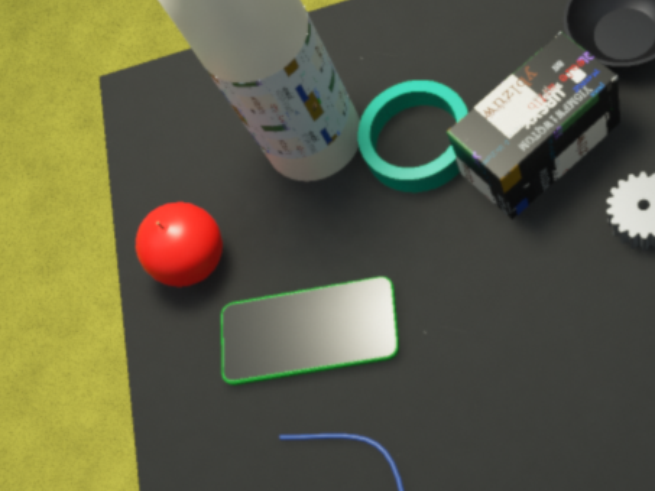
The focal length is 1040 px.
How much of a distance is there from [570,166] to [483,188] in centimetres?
7.5

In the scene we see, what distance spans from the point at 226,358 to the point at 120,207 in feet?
0.632

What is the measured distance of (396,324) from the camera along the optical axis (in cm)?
83.6

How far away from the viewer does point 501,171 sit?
78.9 centimetres

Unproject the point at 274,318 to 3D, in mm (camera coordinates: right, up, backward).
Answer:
(-43, -60, -864)

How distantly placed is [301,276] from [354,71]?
8.01 inches

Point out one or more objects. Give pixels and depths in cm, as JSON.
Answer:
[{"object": "phone", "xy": [310, 331], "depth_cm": 85.0}, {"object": "bowl", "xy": [625, 16], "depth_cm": 89.4}]

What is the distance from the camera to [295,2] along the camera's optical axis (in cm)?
76.6

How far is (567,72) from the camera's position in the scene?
2.653 ft

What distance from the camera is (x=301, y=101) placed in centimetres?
82.1

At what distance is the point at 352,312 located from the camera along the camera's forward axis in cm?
84.6

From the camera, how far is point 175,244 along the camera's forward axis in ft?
2.814

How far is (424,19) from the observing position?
958 mm

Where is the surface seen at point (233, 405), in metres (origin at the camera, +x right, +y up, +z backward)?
(-0.075, -0.129, -0.851)

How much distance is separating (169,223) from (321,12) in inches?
10.58
